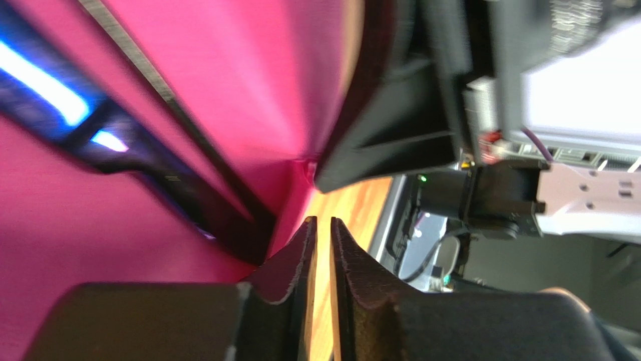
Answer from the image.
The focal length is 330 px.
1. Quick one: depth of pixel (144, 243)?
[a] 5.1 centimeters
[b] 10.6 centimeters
b
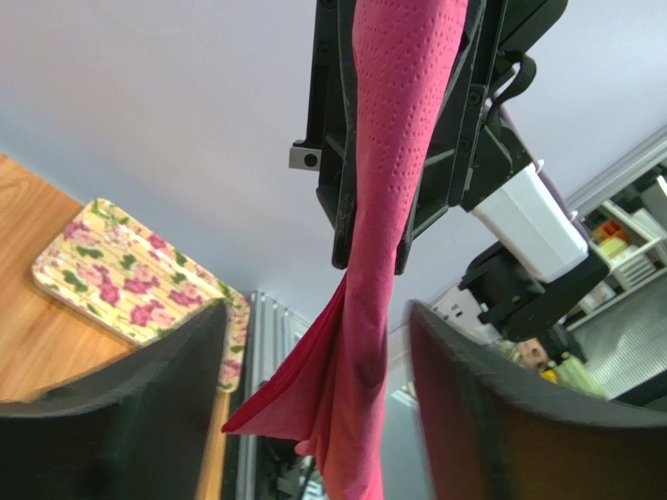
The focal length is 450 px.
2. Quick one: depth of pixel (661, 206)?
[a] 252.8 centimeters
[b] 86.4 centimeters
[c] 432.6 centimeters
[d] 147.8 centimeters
c
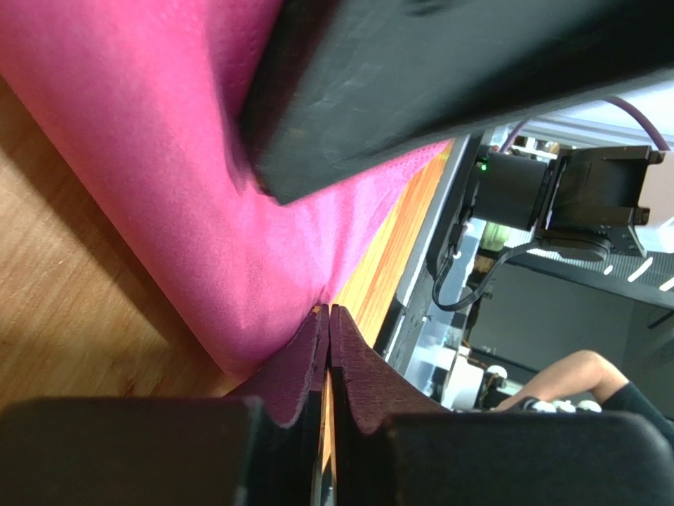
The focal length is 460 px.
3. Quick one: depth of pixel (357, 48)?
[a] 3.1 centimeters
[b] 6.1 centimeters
b
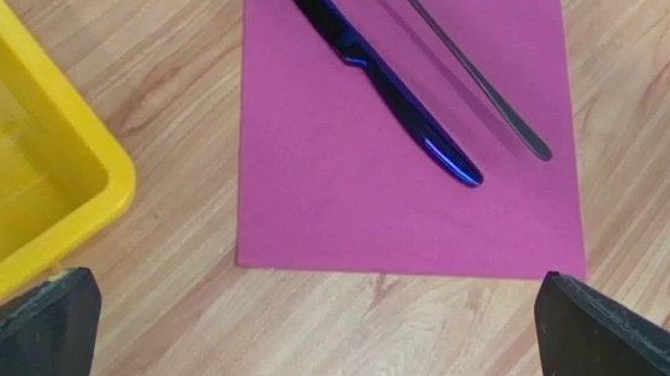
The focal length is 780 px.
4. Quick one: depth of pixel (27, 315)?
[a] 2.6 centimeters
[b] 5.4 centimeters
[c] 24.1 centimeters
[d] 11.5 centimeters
d
